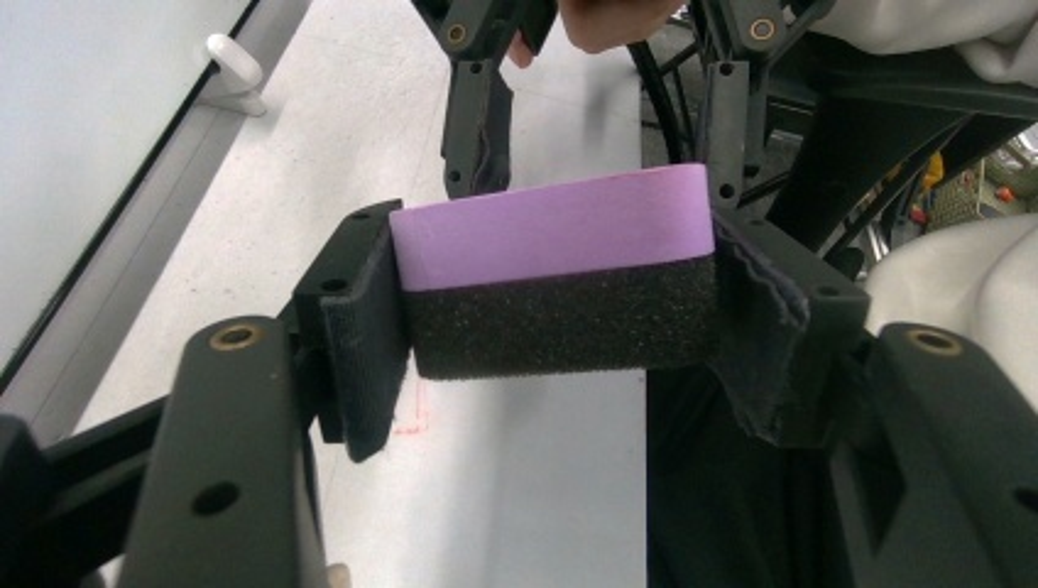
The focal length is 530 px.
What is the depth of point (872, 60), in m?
0.330
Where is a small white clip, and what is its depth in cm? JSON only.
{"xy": [228, 91], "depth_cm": 22.7}
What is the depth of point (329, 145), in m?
0.242
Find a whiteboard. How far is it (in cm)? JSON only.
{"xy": [101, 57], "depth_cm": 17.6}
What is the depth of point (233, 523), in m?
0.052
